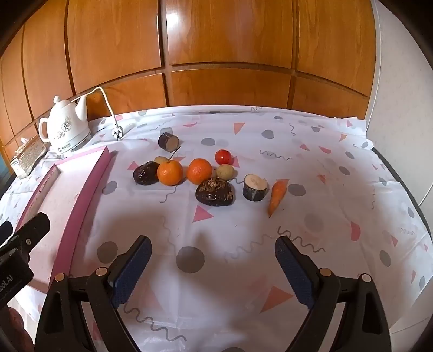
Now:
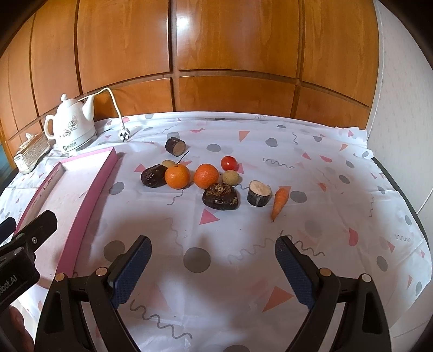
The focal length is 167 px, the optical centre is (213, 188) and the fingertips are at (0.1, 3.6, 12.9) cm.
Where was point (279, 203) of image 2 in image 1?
[276, 196]
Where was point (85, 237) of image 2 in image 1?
[80, 238]
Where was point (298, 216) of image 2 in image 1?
[298, 210]
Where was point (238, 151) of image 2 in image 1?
[233, 144]
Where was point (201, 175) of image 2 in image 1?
[194, 170]
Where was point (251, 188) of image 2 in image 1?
[246, 182]
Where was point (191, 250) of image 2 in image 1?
[184, 250]
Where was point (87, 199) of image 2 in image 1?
[80, 199]
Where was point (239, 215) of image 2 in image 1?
[234, 211]
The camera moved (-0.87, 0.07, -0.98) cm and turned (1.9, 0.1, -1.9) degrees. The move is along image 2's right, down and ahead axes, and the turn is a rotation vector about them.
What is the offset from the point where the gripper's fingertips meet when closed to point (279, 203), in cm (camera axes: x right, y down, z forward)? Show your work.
In image 1: (276, 196)
Lens distortion: small
With the camera's turn undone = (276, 196) rotated by (-1.9, -0.1, 1.9) degrees = (275, 204)
Shift in x = 275 − 279 = -4 px, too small to triangulate
Depth by eye ≈ 22.3 cm
Right of the camera ≈ 9.4 cm
Down from the camera ≈ 2.0 cm
From the fingertips = (right, down, depth) − fingertips = (9.4, 2.0, 22.3) − (0.1, 3.6, 12.9) = (9.3, -1.6, 9.4) cm
Would the fingertips close on that exact spot? no
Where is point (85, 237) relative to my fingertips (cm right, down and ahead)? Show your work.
In image 1: (80, 238)
Lens distortion: too large to triangulate
Depth by eye ≈ 17.4 cm
Right of the camera ≈ -17.6 cm
Down from the camera ≈ 6.7 cm
From the fingertips = (right, down, depth) − fingertips = (-17.6, 6.7, 17.4) − (0.1, 3.6, 12.9) = (-17.7, 3.1, 4.5) cm
Would the fingertips close on that exact spot? no
